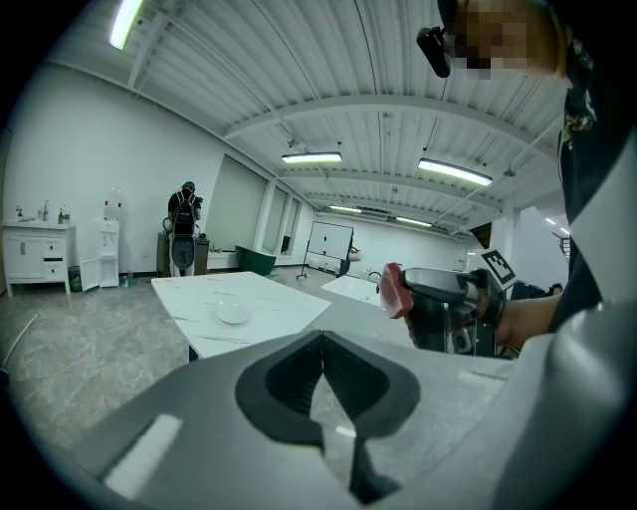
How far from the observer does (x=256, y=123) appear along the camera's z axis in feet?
6.04

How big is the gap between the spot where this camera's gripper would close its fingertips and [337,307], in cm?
184.3

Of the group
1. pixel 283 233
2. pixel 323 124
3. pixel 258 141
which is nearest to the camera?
pixel 323 124

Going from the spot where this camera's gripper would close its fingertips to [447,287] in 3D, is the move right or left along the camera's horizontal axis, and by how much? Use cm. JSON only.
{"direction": "right", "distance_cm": 14.0}

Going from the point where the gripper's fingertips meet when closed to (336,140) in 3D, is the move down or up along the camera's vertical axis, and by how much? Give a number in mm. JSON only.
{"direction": "up", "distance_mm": 2014}

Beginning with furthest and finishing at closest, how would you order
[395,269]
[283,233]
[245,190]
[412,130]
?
[283,233], [245,190], [412,130], [395,269]

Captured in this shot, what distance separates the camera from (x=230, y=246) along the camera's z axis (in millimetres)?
3442

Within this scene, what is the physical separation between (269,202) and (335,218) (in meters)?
2.30

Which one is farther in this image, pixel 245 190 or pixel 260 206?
pixel 260 206

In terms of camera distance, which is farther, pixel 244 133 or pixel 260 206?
pixel 260 206

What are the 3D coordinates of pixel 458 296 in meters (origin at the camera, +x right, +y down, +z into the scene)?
(0.161, 0.049, 0.135)

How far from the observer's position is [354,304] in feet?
5.80

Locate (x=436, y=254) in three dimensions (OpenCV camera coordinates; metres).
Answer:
(3.822, -0.004, 4.235)

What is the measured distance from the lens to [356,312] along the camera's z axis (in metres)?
1.76

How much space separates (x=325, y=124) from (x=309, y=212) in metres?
3.46

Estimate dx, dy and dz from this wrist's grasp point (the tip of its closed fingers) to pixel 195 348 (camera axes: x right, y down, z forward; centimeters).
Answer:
(-33.6, 19.3, 17.9)

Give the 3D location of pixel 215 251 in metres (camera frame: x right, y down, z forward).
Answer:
(-2.405, -0.072, 3.041)

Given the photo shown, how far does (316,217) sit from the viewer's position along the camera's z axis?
17.737 ft

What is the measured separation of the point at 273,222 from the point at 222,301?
4432mm

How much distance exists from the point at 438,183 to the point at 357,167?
1.77 m

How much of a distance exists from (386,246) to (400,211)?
1.20 meters

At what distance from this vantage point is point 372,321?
1705 mm

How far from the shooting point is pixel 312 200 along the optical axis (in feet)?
16.50

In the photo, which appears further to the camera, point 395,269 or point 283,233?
point 283,233

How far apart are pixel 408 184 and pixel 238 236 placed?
419.8 centimetres

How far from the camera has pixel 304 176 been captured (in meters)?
3.60

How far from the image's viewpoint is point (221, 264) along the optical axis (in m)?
3.17
